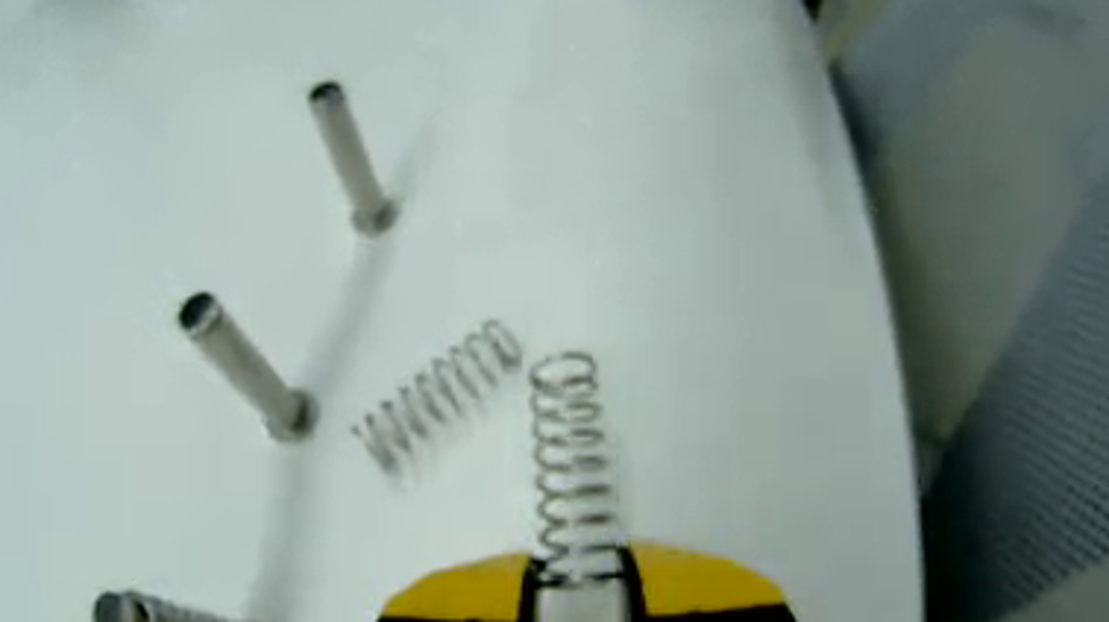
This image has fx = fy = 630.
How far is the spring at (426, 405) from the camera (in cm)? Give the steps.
True span ~ 5.4 cm
Edges: (371, 452), (511, 336)
Span in the image = sqrt((511 - 371)**2 + (452 - 336)**2) = 182 px
Distance = focal length * true span / span in the image = 630 * 5.4 / 182 = 18.7 cm
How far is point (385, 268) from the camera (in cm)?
20.6
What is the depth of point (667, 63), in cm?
27.1
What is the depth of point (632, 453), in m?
0.163
